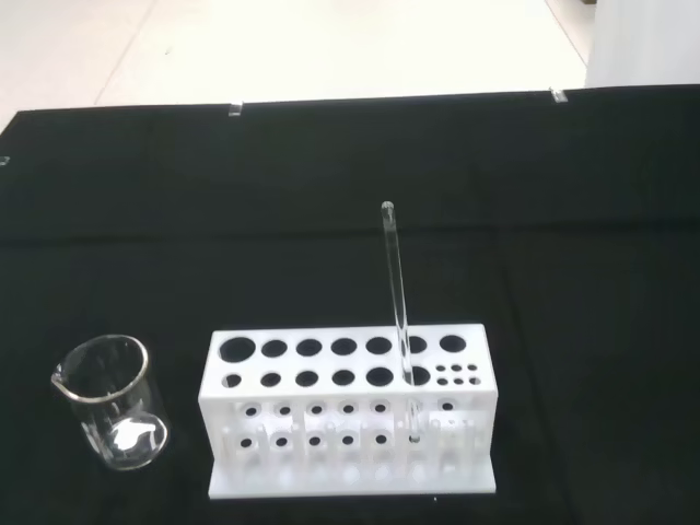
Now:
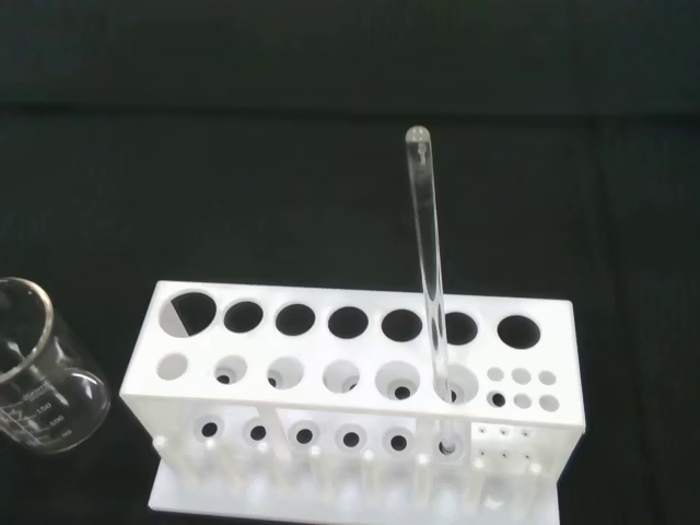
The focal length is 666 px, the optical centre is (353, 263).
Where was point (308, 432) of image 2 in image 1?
[317, 439]
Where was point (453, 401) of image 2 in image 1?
[415, 385]
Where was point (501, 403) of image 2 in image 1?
[445, 383]
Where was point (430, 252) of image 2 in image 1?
[396, 275]
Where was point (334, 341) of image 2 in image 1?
[336, 357]
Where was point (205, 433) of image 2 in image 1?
[243, 445]
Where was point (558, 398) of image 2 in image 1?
[480, 378]
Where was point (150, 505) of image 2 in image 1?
[209, 494]
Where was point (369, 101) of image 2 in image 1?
[335, 223]
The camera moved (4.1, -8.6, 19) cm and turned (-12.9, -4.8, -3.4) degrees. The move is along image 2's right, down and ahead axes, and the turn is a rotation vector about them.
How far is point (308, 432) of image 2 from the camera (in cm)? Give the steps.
In image 1: (317, 439)
Lens distortion: small
With the camera's turn undone = (317, 439) rotated by (12.9, 4.8, 3.4) degrees = (368, 284)
Parallax in y = 284 - 432 = -148 px
Pixels from centre = 284 - 263 = 21 px
Depth = (focal length * move down - pixels from centre * move ahead) / parallax = (666 * (-8.6) - 21 * 19) / (-148) = (-5727.6 - 399) / (-148) = -6126.6 / (-148) = 41.4 cm
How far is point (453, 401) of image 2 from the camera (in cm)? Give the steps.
In image 1: (415, 385)
Lens distortion: small
With the camera's turn undone = (415, 385) rotated by (12.9, 4.8, 3.4) degrees = (468, 239)
Parallax in y = 239 - 401 = -162 px
Pixels from centre = 239 - 263 = -24 px
Depth = (focal length * move down - pixels from centre * move ahead) / parallax = (666 * (-8.6) - (-24) * 19) / (-162) = (-5727.6 - (-456)) / (-162) = -5271.6 / (-162) = 32.5 cm
